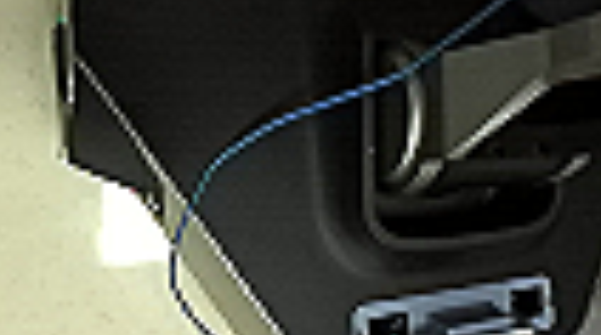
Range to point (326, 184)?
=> around 43.0 centimetres
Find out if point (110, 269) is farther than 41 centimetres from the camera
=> yes
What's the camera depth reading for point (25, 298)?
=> around 67.8 centimetres
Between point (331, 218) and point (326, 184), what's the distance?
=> around 2.9 centimetres
